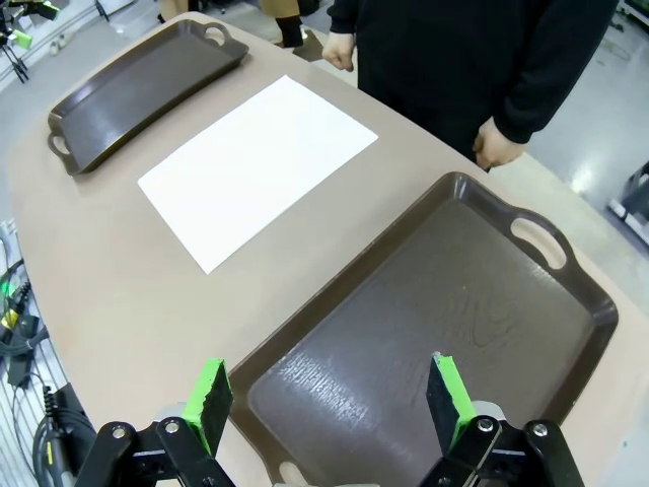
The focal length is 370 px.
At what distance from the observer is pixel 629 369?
329 mm

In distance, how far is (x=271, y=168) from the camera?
489mm

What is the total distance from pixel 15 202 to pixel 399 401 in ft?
2.442

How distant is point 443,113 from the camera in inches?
25.06

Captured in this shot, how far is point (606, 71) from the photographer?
1.918 m

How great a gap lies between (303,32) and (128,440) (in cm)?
242.1

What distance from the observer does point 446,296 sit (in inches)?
15.31

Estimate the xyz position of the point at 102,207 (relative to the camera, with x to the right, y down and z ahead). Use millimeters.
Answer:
(-344, -72, 490)

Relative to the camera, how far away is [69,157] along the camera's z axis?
1.750ft

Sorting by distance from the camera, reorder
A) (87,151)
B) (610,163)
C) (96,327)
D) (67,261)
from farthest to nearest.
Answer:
(610,163) → (87,151) → (67,261) → (96,327)

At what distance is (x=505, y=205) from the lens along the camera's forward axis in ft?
1.349

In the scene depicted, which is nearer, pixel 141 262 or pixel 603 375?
pixel 603 375

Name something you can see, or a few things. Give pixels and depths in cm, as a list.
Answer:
- sheet [259,167]: 49.2 cm

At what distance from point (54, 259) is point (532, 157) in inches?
75.56

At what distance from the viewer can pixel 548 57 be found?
1.361ft

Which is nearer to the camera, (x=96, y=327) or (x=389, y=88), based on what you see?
(x=96, y=327)

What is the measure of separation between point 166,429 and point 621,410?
1.574ft

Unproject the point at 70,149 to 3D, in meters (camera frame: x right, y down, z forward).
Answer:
(-0.483, -0.197, 0.554)
